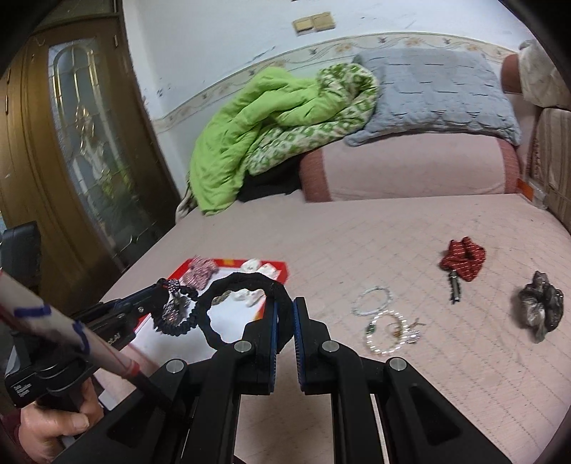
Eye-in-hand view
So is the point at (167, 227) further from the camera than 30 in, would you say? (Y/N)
Y
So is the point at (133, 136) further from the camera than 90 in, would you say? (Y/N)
N
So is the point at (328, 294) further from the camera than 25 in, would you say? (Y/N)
N
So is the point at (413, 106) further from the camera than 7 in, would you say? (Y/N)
Y
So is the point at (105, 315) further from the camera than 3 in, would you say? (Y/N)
Y
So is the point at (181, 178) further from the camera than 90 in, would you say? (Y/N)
N
